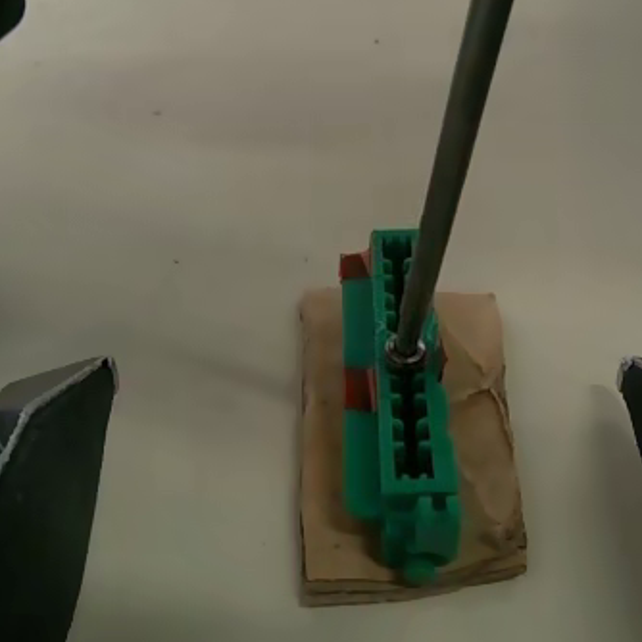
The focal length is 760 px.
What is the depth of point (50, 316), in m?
0.117
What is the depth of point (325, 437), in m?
0.101
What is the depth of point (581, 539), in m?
0.095
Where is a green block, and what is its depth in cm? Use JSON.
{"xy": [398, 462], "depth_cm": 8.9}
